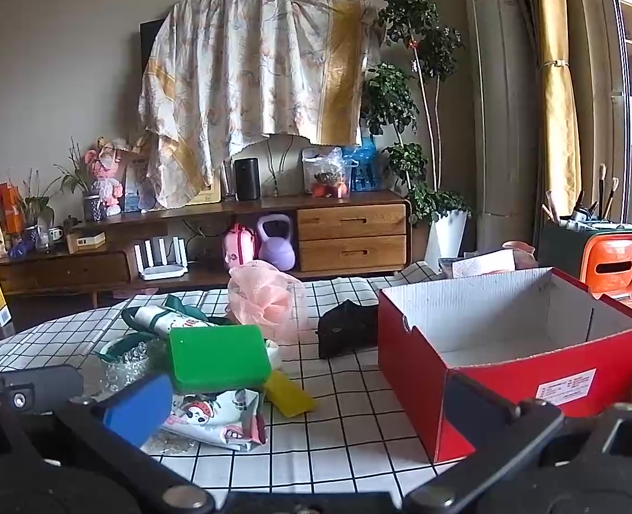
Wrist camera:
From where this photo was taken, how far away is the spot at (206,206)?
(A) 0.27 m (B) 0.53 m (C) 2.03 m (D) 1.04 m
-> C
From where this photo was taken, how far away is the spot at (108,178)?
(A) 3.95 m (B) 2.02 m (C) 7.69 m
-> B
From where this photo was taken, how far away is the spot at (18,295)?
(A) 1.92 m (B) 0.50 m (C) 0.25 m (D) 0.98 m
-> A
From where this photo was taken, how far away is the spot at (473,370)?
(A) 2.55 m (B) 1.27 m (C) 0.32 m (D) 0.64 m
-> C
From where this photo was taken, how far away is the spot at (456,238)?
(A) 3.47 m (B) 6.12 m (C) 1.12 m (D) 1.97 m
-> D
